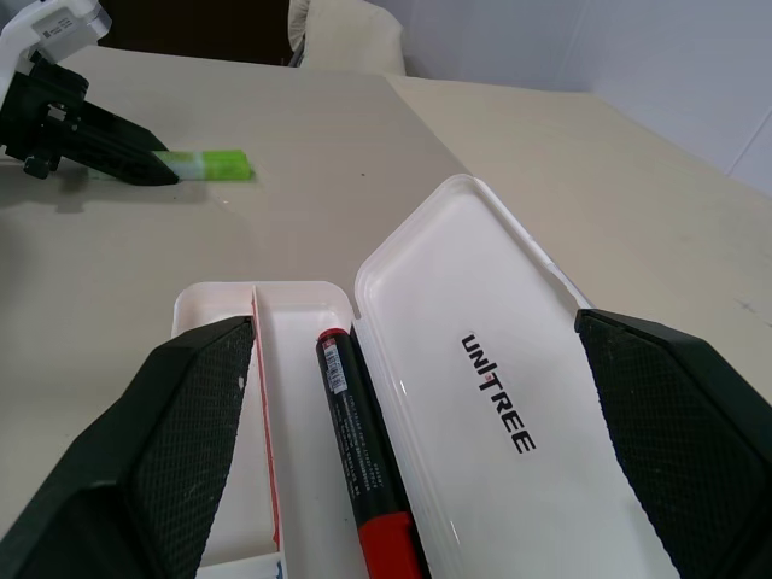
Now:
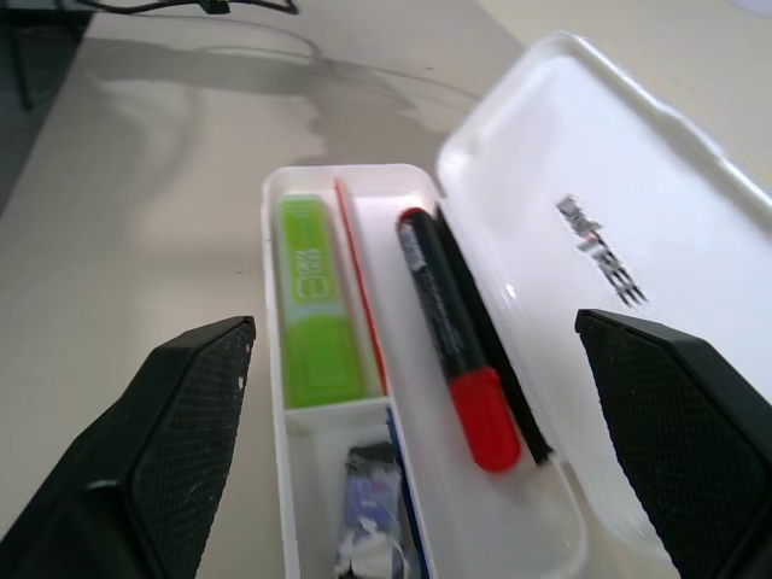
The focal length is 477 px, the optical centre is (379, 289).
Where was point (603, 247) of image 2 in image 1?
[500, 389]
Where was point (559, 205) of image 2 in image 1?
[463, 341]
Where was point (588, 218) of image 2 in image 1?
[486, 358]
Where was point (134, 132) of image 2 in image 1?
[43, 229]
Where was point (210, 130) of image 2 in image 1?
[128, 232]
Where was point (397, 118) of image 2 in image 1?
[323, 228]
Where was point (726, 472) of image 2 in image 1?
on the gripper
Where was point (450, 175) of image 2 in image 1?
[366, 298]
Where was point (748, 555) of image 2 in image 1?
on the gripper
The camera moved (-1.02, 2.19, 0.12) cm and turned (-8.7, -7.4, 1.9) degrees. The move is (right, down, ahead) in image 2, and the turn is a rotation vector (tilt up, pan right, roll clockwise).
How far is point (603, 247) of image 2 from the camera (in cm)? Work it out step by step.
Match in image 1: (500, 389)
Lens distortion: small
With the camera's turn undone = (500, 389) rotated by (8.7, 7.4, -1.9) degrees = (567, 313)
Parallax in y = 313 - 247 = 66 px
Pixels from centre = 313 - 289 = 24 px
Depth = (focal length * move down - pixels from centre * move ahead) / parallax = (477 * 2.19 - 24 * 0.12) / 66 = (1044.63 - 2.88) / 66 = 1041.75 / 66 = 15.8 cm
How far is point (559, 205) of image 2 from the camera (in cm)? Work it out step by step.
Match in image 1: (463, 341)
Lens distortion: small
With the camera's turn undone = (463, 341) rotated by (8.7, 7.4, -1.9) degrees = (528, 265)
Parallax in y = 265 - 205 = 60 px
Pixels from centre = 265 - 289 = -24 px
Depth = (focal length * move down - pixels from centre * move ahead) / parallax = (477 * 2.19 - (-24) * 0.12) / 60 = (1044.63 - (-2.88)) / 60 = 1047.51 / 60 = 17.5 cm
